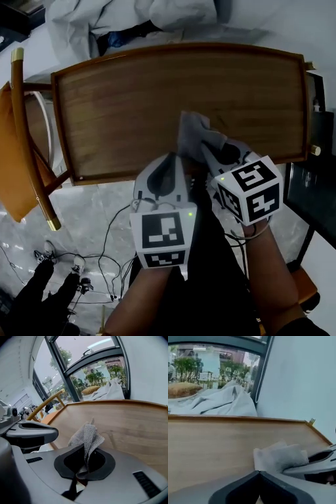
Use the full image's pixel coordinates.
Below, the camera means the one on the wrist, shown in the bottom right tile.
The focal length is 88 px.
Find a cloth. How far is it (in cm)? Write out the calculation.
Location: (278, 456)
Endpoints: (254, 465), (304, 450)
Size in pixels = √((304 - 254)² + (465 - 450)²) = 52 px
True size ≈ 9.8 cm
Depth = focal length × true size / size in pixels = 88 × 9.8 / 52 = 16.6 cm
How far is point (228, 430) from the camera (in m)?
0.242
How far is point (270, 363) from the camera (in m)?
0.526
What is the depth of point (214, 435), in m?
0.215
